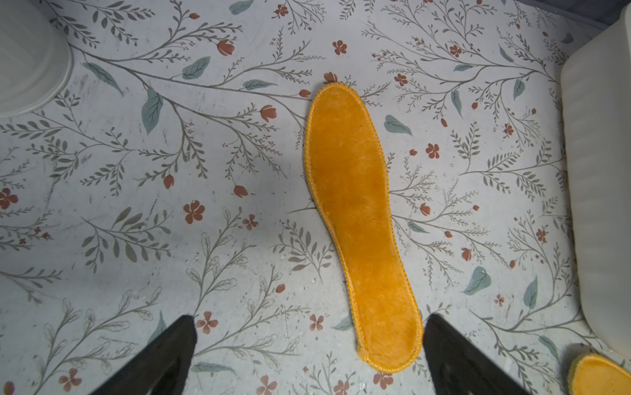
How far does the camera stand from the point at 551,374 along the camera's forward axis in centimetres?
22.4

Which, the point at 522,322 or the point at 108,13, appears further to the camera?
the point at 522,322

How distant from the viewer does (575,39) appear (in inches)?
13.33

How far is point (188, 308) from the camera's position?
6.82 inches

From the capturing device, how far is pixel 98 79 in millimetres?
191

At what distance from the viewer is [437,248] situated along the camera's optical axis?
8.93 inches

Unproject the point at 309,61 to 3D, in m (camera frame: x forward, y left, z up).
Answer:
(0.240, 0.006, 0.132)

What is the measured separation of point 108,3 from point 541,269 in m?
0.484

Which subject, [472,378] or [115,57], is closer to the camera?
[472,378]

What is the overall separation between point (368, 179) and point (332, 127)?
0.058 metres

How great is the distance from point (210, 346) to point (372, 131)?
220 millimetres

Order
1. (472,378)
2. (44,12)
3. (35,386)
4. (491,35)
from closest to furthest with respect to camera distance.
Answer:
(472,378)
(35,386)
(44,12)
(491,35)

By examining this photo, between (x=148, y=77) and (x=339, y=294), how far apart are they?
24.3 centimetres

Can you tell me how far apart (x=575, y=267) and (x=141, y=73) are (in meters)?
0.463

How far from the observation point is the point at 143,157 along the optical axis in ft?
0.615

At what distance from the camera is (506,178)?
0.261 metres

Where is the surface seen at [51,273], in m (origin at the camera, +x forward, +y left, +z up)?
(0.159, 0.186, -0.050)

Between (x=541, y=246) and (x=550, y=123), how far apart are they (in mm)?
148

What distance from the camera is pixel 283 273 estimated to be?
0.633 ft

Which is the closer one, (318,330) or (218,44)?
(318,330)

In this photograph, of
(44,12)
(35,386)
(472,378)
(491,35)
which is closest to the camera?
(472,378)

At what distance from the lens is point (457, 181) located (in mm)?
247

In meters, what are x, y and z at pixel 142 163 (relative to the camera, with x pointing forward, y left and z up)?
(0.186, 0.142, 0.026)
